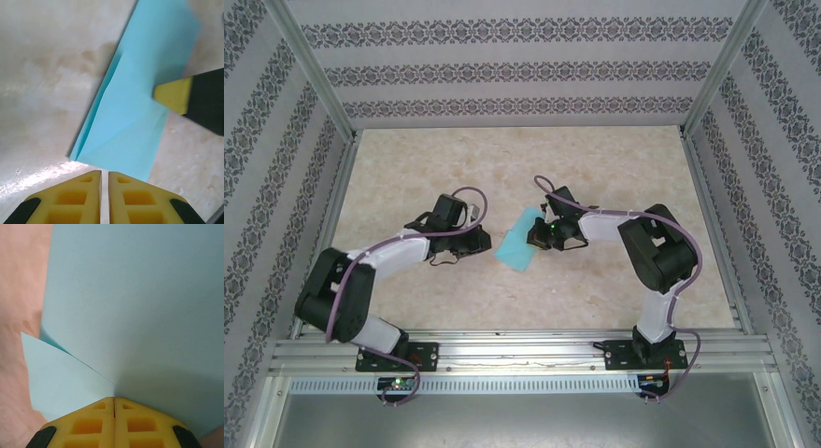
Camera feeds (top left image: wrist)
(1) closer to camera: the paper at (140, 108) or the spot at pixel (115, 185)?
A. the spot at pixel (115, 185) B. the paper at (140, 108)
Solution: A
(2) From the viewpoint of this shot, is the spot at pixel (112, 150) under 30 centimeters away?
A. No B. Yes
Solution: B
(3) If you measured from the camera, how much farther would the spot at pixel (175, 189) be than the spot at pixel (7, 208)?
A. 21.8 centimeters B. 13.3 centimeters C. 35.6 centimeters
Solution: B
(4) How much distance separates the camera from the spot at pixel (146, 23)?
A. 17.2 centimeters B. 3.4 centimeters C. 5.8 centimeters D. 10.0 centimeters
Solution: A
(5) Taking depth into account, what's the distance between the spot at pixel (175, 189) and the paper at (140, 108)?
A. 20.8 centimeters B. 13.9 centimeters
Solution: B
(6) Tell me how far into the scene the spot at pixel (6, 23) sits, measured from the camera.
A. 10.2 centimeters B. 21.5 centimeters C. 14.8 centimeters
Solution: A
